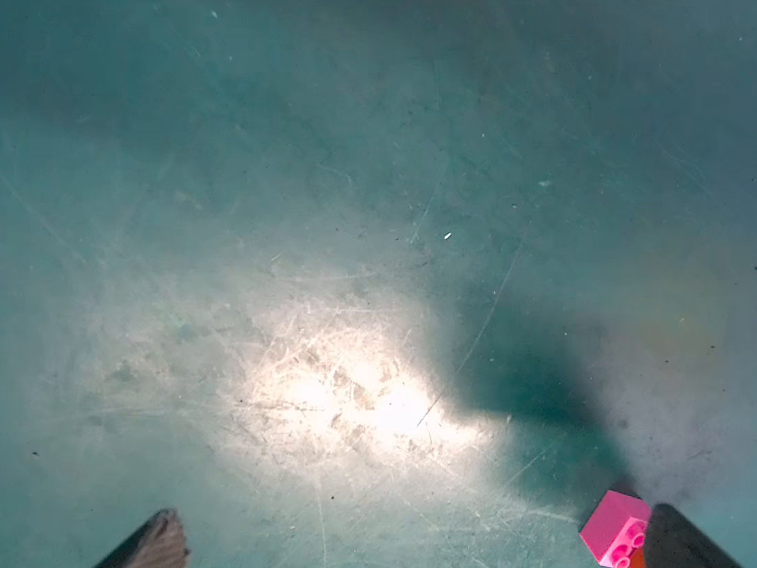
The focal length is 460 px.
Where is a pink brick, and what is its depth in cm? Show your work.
Location: (616, 525)
Edge pixels: (597, 560), (637, 498)
Size in pixels = √((637 - 597)² + (560 - 498)²) = 74 px
True size ≈ 3.9 cm
Depth = focal length · true size / size in pixels = 460 · 3.9 / 74 = 24.2 cm
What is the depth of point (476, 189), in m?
0.180
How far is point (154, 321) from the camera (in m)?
0.164
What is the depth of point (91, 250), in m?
0.152
